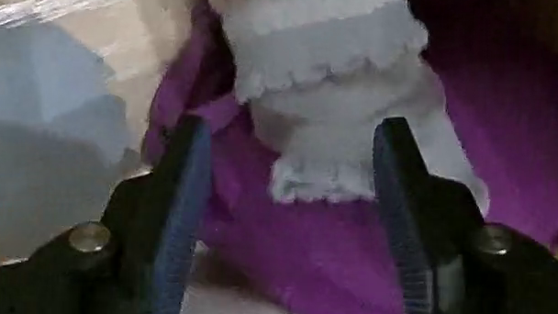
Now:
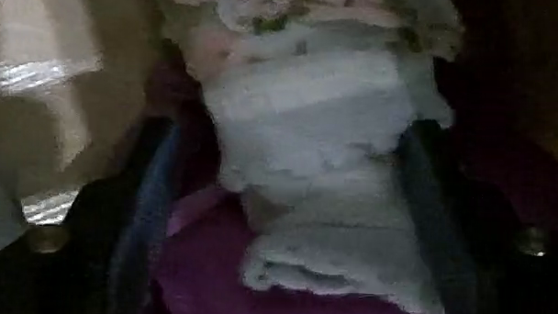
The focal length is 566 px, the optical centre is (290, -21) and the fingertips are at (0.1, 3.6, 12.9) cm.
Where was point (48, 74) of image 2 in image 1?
out of view
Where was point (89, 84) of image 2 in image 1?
[151, 2]
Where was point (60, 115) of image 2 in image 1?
[129, 25]
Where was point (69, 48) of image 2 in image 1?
out of view
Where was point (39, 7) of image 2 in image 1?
out of view
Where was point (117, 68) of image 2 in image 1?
out of view
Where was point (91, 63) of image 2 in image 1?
out of view
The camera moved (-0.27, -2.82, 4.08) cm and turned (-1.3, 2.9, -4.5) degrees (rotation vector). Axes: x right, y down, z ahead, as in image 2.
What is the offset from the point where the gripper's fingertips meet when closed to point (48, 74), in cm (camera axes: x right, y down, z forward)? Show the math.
In image 1: out of view, so can't triangulate
Depth ≈ 13.6 cm
Right of the camera ≈ -6.3 cm
Down from the camera ≈ 2.5 cm
Offset = (right, down, depth) − fingertips = (-6.3, 2.5, 13.6) − (0.1, 3.6, 12.9) = (-6.4, -1.1, 0.7) cm
Is that point where the fingertips would close? no
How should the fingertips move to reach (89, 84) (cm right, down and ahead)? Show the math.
In image 1: (151, 2)
Lens distortion: significant, but it mostly cancels in the depth
Without the rotation = (151, 2) rotated by (1.3, -2.9, 4.5) degrees = (119, -23)
Shift in y = -23 − 84 = -107 px
Pixels from centre = -23 − (-21) = -2 px
Depth = (focal length × move down − pixels from centre × move ahead) ÷ shift = (566 × (-2.82) − (-2) × 4.08) ÷ (-107) = (-1596.12 − (-8.16)) ÷ (-107) = -1587.96 ÷ (-107) = 14.8 cm
Right of the camera ≈ -5.6 cm
Down from the camera ≈ 2.9 cm
Offset = (right, down, depth) − fingertips = (-5.6, 2.9, 14.8) − (0.1, 3.6, 12.9) = (-5.7, -0.7, 1.9) cm
Is that point where the fingertips would close? no
